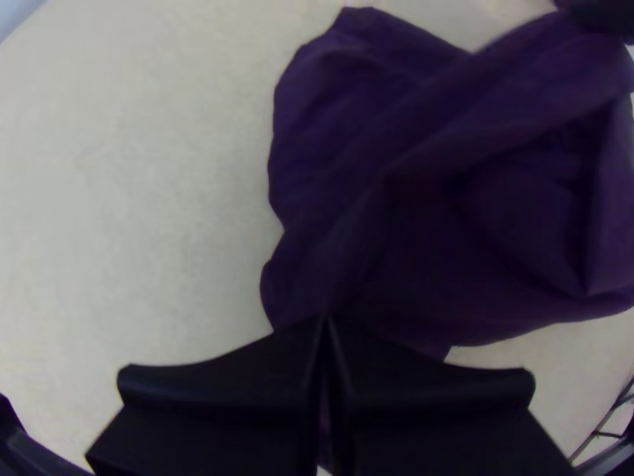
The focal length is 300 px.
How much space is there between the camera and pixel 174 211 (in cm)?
16.4

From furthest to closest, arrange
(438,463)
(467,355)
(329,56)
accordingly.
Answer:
(467,355)
(329,56)
(438,463)

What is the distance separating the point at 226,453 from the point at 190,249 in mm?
145

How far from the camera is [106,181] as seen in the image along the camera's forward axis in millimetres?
162

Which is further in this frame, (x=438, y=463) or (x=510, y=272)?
(x=510, y=272)

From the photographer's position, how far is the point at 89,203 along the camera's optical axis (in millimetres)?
159

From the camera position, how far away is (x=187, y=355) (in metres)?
0.156

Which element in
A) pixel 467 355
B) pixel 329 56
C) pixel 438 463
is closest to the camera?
pixel 438 463

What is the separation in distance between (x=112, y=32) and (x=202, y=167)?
0.579ft

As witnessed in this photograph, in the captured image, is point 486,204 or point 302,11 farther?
point 302,11

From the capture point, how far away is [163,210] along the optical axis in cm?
16.4

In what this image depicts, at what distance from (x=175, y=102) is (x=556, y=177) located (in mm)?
264

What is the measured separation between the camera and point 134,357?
15.3cm

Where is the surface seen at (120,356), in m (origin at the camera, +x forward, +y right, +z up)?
(0.152, -0.124, -0.074)

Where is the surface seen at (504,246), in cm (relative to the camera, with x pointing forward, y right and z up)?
(16.3, 11.5, -0.5)

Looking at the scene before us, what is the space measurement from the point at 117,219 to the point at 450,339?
0.217 metres

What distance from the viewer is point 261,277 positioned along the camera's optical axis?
16.2cm

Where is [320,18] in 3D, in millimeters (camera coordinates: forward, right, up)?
(188, 2, 167)

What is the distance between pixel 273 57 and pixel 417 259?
162mm

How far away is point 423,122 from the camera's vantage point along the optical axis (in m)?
0.159

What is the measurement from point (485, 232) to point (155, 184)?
204 mm

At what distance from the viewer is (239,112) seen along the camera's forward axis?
0.174 m
